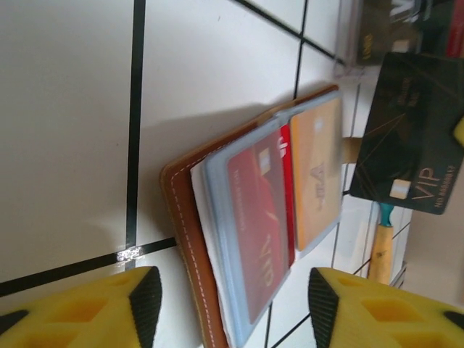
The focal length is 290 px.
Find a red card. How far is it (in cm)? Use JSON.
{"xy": [257, 217], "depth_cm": 12.9}
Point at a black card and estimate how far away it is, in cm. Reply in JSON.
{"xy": [413, 138], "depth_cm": 16.4}
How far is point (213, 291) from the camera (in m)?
0.113
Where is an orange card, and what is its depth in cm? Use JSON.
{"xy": [319, 174], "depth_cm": 17.7}
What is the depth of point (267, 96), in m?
0.145
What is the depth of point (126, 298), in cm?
6.9
